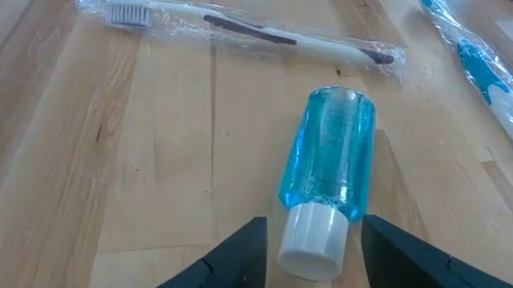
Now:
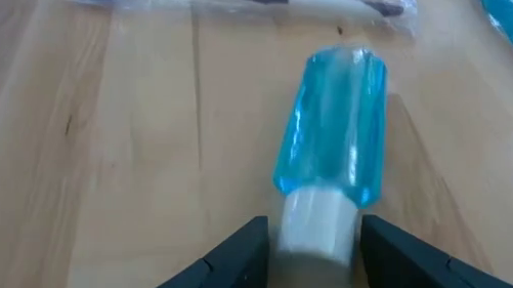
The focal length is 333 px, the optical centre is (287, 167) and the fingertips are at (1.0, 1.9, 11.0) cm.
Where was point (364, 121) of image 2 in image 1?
[354, 152]
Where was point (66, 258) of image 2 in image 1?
[92, 248]
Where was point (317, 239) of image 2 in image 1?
[315, 246]
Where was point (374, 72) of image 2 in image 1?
[364, 112]
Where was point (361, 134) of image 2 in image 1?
[352, 163]
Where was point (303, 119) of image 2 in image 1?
[304, 147]
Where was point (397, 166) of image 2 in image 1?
[379, 191]
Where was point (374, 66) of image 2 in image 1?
[364, 107]
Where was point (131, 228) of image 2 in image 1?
[151, 224]
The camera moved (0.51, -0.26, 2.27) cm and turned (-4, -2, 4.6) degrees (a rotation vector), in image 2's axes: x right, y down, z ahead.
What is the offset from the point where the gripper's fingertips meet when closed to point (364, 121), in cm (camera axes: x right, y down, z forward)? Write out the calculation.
Match in image 1: (354, 152)
Lens distortion: small
Without the rotation = (354, 152) rotated by (4, 2, -4.6) degrees = (364, 123)
Shift in y = 123 - 121 = 2 px, too small to triangulate
Depth by eye: about 11.2 cm
Right of the camera = (x - centre x) * depth / focal length = (364 - 287) * 11.2 / 333 = 2.6 cm
Down from the camera = (y - centre y) * depth / focal length = (121 - 167) * 11.2 / 333 = -1.5 cm
From the fingertips = (right, down, depth) - fingertips = (2.6, -1.5, 11.2) - (1.0, 1.9, 11.0) = (1.6, -3.4, 0.2) cm
Would the fingertips close on that exact spot? no
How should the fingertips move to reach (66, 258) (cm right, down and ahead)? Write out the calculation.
Match in image 1: (92, 248)
Lens distortion: small
Without the rotation = (92, 248) rotated by (4, 2, -4.6) degrees = (116, 237)
Shift in x = 116 - 66 = 50 px
Pixels from centre = 116 - 287 = -171 px
Depth = (focal length * move right - pixels from centre * move ahead) / shift = (333 * 0.51 - (-171) * 2.27) / 50 = (169.83 - (-388.17)) / 50 = 558 / 50 = 11.2 cm
Right of the camera: about -7.6 cm
Down from the camera: about 3.1 cm
From the fingertips = (right, down, depth) - fingertips = (-7.6, 3.1, 11.2) - (1.0, 1.9, 11.0) = (-8.6, 1.2, 0.2) cm
Would the fingertips close on that exact spot? no
